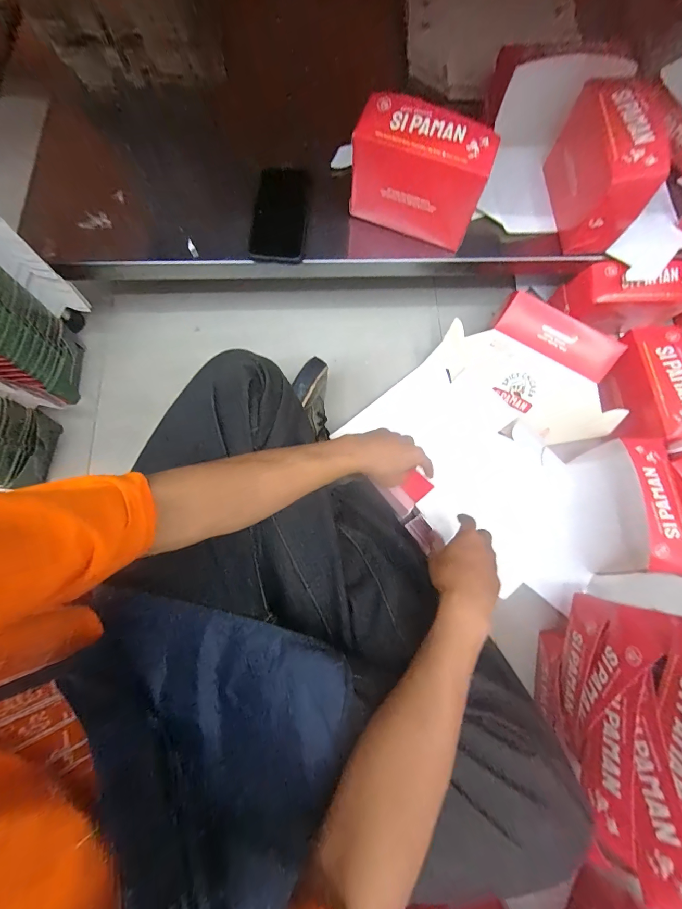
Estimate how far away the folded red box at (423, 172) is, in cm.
46.8
